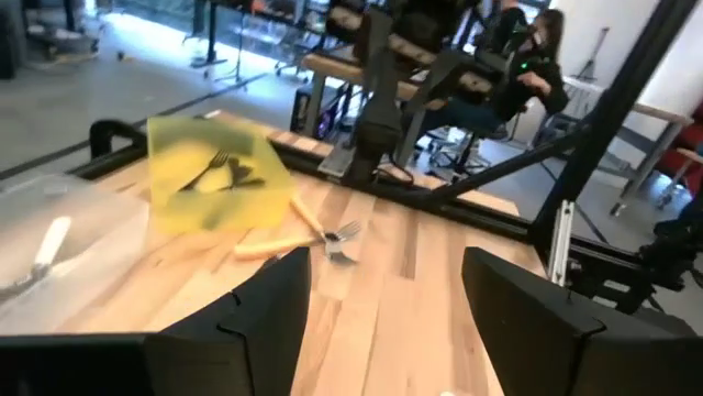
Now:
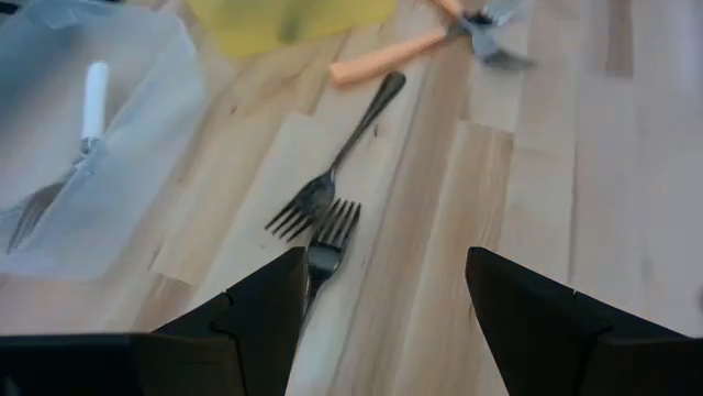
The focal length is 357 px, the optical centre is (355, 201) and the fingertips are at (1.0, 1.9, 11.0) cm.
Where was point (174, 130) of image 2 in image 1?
[112, 268]
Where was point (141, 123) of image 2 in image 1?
[86, 260]
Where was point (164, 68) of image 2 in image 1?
[126, 227]
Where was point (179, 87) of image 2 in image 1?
[129, 241]
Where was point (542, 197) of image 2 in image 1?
[354, 338]
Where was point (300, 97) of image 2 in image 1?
[208, 262]
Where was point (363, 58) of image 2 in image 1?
[257, 245]
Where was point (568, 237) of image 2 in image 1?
[367, 360]
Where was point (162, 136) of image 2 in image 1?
[104, 269]
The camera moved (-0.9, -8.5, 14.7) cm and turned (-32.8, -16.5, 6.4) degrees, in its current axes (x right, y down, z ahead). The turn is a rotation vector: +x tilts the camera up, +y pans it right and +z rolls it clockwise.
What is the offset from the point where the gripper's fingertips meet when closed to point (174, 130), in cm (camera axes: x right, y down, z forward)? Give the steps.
Match in image 1: (112, 268)
Lens distortion: small
With the camera's turn undone = (112, 268) rotated by (32.8, 16.5, -6.4) degrees = (233, 80)
Parallax in x = 233 − 174 = 59 px
Pixels from centre = 233 − 355 = -122 px
Depth = (focal length × move right − pixels from centre × move ahead) ÷ parallax = (357 × (-0.9) − (-122) × 14.7) ÷ 59 = (-321.3 − (-1793.4)) ÷ 59 = 1472.1 ÷ 59 = 25.0 cm
Right of the camera = (x − centre x) × depth ÷ focal length = (174 − 355) × 25.0 ÷ 357 = -12.7 cm
Down from the camera = (y − centre y) × depth ÷ focal length = (130 − 201) × 25.0 ÷ 357 = -5.0 cm
Offset = (right, down, depth) − fingertips = (-12.7, -5.0, 25.0) − (1.0, 1.9, 11.0) = (-13.7, -6.9, 14.0) cm
Is that point where the fingertips would close? no
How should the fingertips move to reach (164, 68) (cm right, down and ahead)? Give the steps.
Match in image 1: (126, 227)
Lens distortion: small
With the camera's turn undone = (126, 227) rotated by (32.8, 16.5, -6.4) degrees = (230, 38)
Parallax in x = 230 − 164 = 66 px
Pixels from centre = 230 − 355 = -125 px
Depth = (focal length × move right − pixels from centre × move ahead) ÷ parallax = (357 × (-0.9) − (-125) × 14.7) ÷ 66 = (-321.3 − (-1837.5)) ÷ 66 = 1516.2 ÷ 66 = 23.0 cm
Right of the camera = (x − centre x) × depth ÷ focal length = (164 − 355) × 23.0 ÷ 357 = -12.3 cm
Down from the camera = (y − centre y) × depth ÷ focal length = (68 − 201) × 23.0 ÷ 357 = -8.6 cm
Offset = (right, down, depth) − fingertips = (-12.3, -8.6, 23.0) − (1.0, 1.9, 11.0) = (-13.3, -10.5, 12.0) cm
Is that point where the fingertips would close? no
